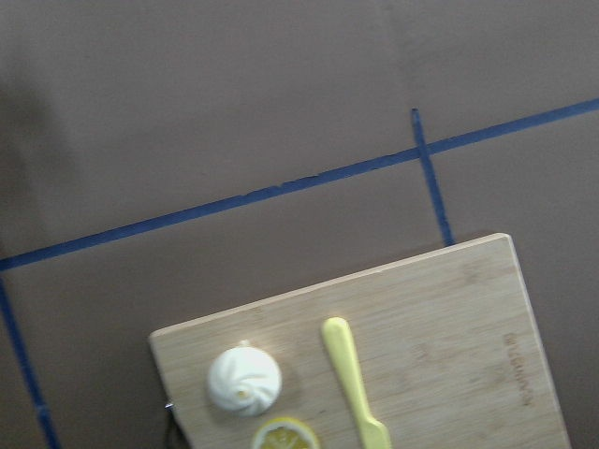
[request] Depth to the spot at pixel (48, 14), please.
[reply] Estimated at 0.375 metres.
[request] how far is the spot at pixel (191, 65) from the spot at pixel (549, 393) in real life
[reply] It's about 0.436 metres.
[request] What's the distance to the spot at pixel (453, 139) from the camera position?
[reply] Looks like 0.393 metres.
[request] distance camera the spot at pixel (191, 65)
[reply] I'd say 0.381 metres.
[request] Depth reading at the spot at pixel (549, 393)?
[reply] 0.395 metres or so.
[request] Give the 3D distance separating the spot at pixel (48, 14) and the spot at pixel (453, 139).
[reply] Close to 0.373 metres.
